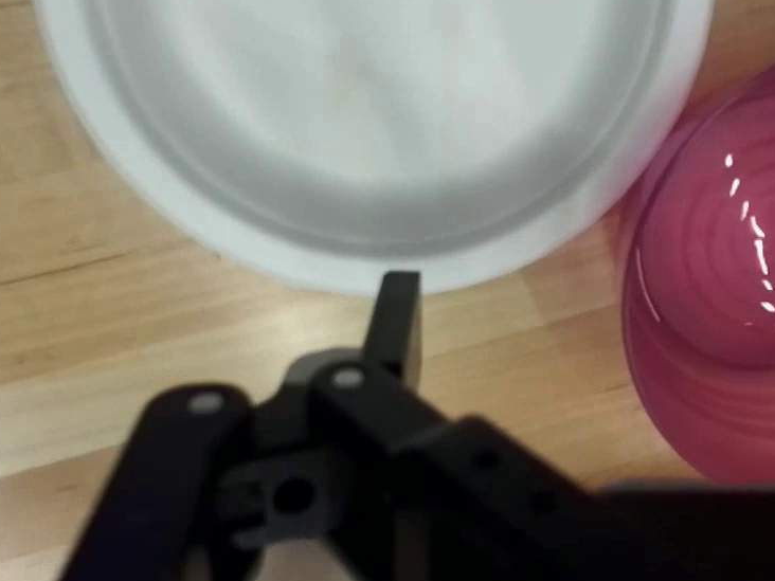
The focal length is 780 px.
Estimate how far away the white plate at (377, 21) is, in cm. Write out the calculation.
Actual size ~ 15.3 cm
Opposite edges: (55, 64), (697, 64)
Apparent size = 697 - 55 = 642 px
Depth = focal length * actual size / apparent size = 780 * 15.3 / 642 = 18.6 cm
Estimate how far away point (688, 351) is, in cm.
23.4
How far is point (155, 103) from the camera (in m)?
0.184
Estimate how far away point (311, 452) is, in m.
0.110
